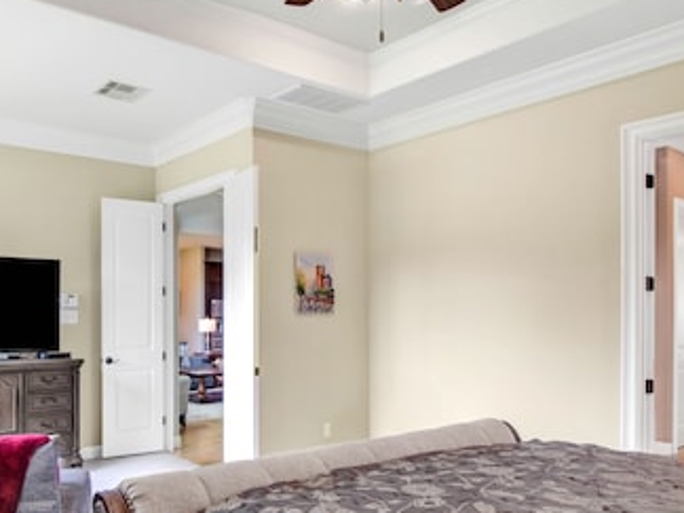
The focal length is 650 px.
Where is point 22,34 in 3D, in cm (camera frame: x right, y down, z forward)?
(-178, -122, 355)

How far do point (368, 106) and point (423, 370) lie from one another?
1.99 m

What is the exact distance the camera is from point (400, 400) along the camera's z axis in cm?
504

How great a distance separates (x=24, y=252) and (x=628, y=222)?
4372mm

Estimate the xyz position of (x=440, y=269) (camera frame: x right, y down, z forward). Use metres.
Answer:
(0.70, 0.11, 4.86)

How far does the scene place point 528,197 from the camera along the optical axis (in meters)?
4.42

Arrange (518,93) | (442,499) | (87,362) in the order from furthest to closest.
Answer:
(87,362) → (518,93) → (442,499)

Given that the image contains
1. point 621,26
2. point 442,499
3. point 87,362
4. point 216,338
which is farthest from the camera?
point 216,338

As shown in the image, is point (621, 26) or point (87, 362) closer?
point (621, 26)

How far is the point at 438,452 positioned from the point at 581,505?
27.1 inches

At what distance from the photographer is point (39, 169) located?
5.22 metres

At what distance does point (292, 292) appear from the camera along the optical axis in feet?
15.9

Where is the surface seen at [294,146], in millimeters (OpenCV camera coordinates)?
(-383, -814, 4997)

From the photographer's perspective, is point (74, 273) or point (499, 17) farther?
point (74, 273)

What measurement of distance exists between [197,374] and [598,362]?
630 centimetres

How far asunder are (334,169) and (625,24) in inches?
87.9

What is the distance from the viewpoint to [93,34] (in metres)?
3.58

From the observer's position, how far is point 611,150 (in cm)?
407

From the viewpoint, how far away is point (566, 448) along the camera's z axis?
2.48 m

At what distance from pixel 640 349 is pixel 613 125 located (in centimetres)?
131

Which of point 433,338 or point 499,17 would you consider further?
point 433,338

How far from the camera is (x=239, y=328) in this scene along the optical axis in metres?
4.72

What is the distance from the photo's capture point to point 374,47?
454cm
